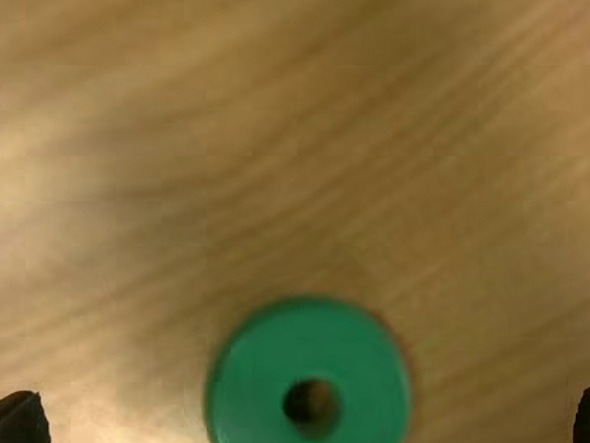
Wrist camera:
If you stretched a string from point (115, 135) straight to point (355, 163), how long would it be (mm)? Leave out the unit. 73
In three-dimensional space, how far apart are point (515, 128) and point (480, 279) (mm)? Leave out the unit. 50
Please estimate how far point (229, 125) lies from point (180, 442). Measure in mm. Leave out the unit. 96
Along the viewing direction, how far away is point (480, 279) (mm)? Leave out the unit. 174
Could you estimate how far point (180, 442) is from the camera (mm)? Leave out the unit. 164
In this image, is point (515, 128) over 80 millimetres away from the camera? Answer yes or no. yes
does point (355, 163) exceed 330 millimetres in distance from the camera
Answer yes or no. no
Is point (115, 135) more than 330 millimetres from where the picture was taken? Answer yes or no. no
